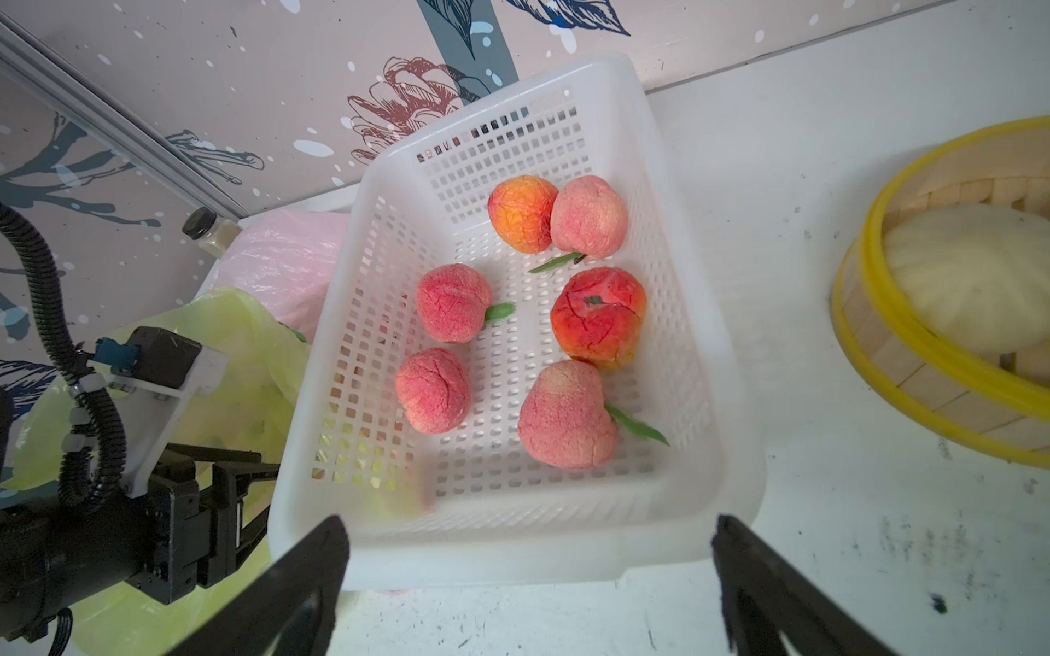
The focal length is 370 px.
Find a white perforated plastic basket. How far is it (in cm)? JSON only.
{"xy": [511, 545], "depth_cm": 16.6}
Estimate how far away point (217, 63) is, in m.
0.51
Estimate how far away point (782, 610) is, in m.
0.07
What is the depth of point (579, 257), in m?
0.33
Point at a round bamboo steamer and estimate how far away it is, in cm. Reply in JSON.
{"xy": [871, 261], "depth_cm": 20.1}
